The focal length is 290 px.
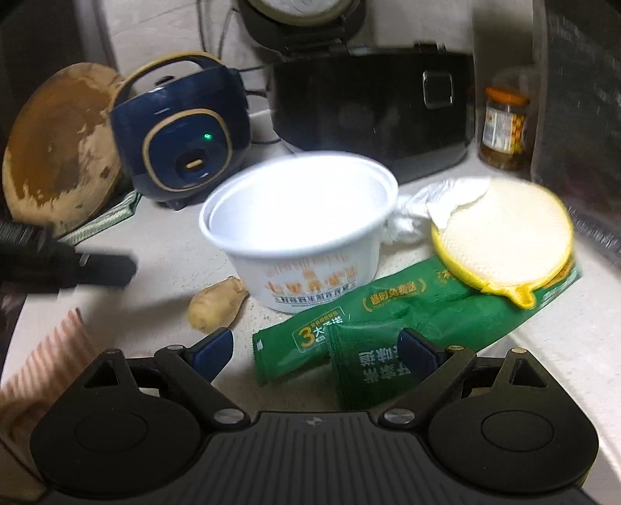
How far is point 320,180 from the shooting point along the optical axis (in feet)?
0.806

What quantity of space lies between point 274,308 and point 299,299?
0.107 feet

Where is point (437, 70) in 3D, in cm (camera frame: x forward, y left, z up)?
(23.8, -13.0, 20.7)

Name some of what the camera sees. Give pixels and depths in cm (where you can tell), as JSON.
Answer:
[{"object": "blue rice cooker", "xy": [182, 132], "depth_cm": 30.2}, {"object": "crumpled white tissue", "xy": [427, 206], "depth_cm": 19.7}, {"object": "larger black cooker", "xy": [368, 112], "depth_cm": 26.9}, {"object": "worn round wooden board", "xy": [62, 151]}, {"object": "white paper bowl", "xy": [306, 229]}, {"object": "orange-capped jar", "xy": [504, 128], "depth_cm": 29.4}]

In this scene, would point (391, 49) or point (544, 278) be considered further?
point (391, 49)

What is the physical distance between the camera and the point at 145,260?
12.49 inches

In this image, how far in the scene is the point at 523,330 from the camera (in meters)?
0.170

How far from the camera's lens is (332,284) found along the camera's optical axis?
0.186 meters

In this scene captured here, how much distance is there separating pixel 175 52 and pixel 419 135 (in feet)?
1.591

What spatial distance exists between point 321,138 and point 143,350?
292 millimetres

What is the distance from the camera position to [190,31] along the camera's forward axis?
1.261 ft

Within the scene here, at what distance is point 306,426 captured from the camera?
54mm

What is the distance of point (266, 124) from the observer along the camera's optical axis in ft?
1.723

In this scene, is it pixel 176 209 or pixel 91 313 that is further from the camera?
pixel 176 209

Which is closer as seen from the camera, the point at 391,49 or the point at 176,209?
the point at 391,49

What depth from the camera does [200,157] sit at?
1.094 feet

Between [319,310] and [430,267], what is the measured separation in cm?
8.2

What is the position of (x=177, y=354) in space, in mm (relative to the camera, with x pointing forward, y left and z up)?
(82, 44, -29)
